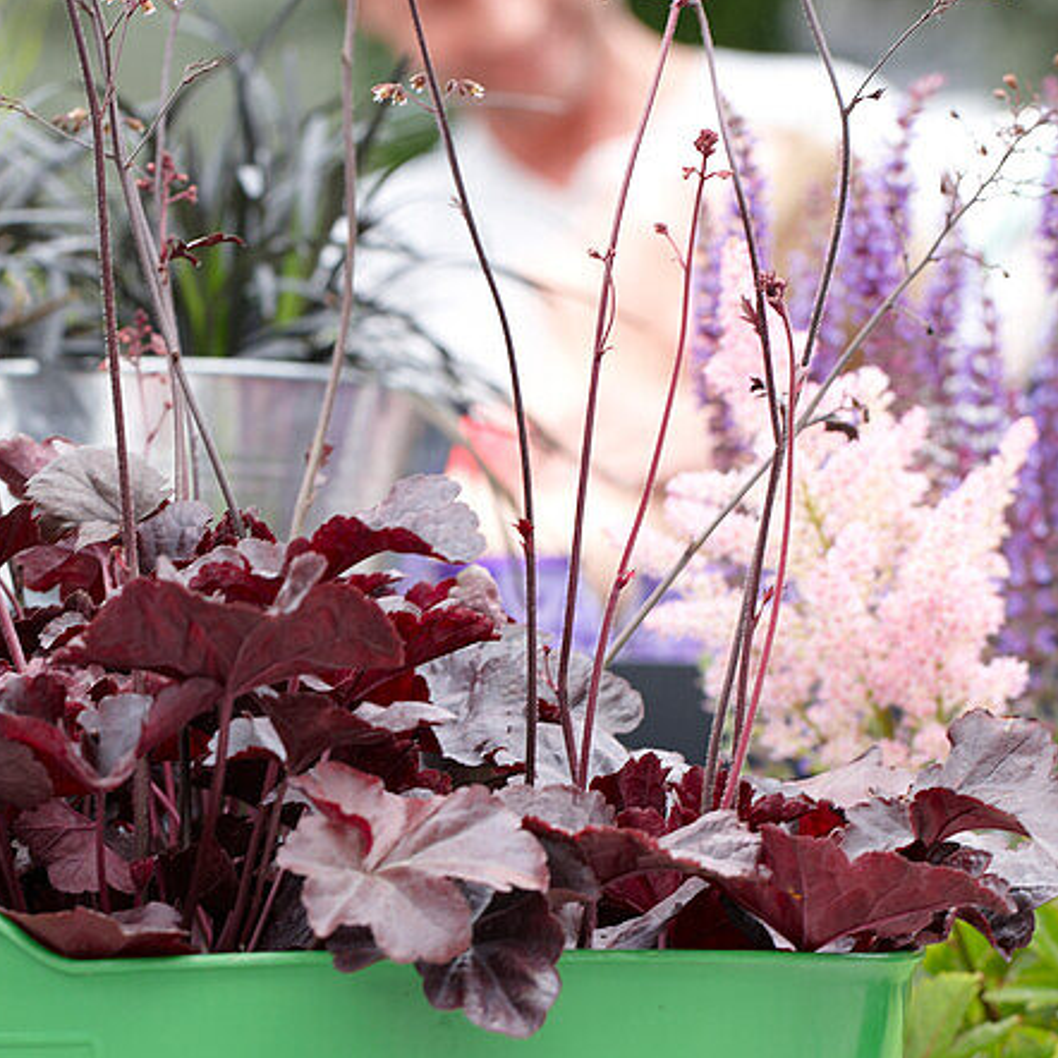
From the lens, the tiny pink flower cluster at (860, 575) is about 1.58 meters away.
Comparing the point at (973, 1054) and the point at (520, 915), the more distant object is the point at (973, 1054).
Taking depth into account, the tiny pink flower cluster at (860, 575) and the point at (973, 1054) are 0.21 meters apart.
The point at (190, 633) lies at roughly 1.28 meters from the camera.
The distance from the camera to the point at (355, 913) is 1.24 meters.
